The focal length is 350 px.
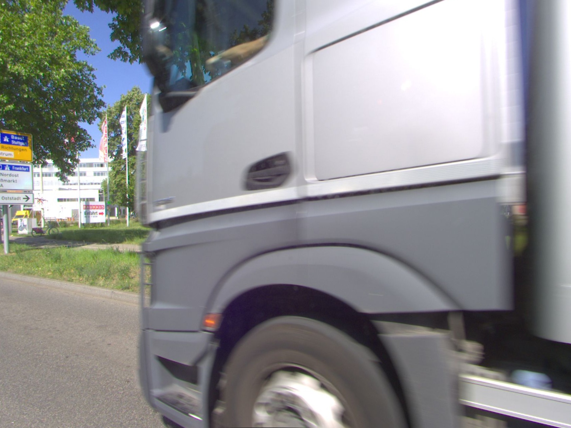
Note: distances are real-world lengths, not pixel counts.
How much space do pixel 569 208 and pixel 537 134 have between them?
34cm

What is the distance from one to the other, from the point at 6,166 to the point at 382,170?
17067 millimetres

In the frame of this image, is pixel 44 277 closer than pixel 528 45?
No

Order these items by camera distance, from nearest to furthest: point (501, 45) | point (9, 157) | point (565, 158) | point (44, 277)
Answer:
point (501, 45) < point (565, 158) < point (44, 277) < point (9, 157)

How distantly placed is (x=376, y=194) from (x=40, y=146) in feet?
75.8

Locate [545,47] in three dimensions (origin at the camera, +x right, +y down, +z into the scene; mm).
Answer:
(804, -495, 1142)

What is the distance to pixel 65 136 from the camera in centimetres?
1687

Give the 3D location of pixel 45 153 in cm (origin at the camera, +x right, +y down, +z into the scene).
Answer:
(-1284, -313, 1818)

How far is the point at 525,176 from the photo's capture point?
1.29 m

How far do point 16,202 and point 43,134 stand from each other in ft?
18.8

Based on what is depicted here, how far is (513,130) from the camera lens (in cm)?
110

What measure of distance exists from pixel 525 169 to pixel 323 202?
76 centimetres

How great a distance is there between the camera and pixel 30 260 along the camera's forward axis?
37.2 ft

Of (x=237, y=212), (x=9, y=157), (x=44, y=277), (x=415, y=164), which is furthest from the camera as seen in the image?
(x=9, y=157)

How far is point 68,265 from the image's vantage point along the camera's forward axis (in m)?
9.37

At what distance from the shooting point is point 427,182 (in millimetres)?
1474

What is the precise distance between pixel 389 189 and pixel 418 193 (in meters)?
0.12

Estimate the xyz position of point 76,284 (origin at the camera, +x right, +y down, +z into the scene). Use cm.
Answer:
(-465, 151, 753)

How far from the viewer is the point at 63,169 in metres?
18.1

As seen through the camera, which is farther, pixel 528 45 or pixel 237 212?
pixel 237 212

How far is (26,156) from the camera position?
1434cm

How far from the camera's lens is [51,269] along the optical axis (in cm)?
902
